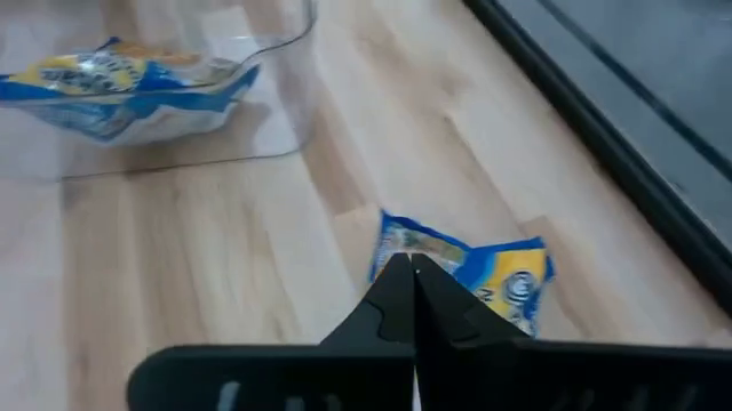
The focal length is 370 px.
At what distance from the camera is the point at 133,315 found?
23.8 centimetres

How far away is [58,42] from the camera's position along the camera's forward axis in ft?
1.194

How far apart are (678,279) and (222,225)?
334 millimetres

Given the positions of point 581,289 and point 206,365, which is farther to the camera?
point 581,289

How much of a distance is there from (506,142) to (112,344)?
1.080 ft

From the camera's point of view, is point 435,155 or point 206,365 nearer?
point 206,365

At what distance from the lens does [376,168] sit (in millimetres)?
307

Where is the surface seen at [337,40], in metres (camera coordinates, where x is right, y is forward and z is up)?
(-0.035, 0.385, 0.172)

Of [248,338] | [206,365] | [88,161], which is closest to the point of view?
[206,365]

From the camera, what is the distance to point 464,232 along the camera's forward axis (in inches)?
11.01

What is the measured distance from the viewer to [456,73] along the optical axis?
369mm

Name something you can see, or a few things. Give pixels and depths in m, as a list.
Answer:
- loose yellow-and-blue packet [469,271]: 0.237 m
- table [183,274]: 0.253 m

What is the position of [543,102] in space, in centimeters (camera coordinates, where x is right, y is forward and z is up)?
(16.5, 35.4, 9.9)

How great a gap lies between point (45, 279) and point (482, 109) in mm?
366

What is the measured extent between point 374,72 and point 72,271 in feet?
0.967

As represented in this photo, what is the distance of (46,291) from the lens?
24.3 centimetres

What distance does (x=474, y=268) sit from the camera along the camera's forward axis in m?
0.237

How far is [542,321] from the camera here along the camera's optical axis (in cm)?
24.6
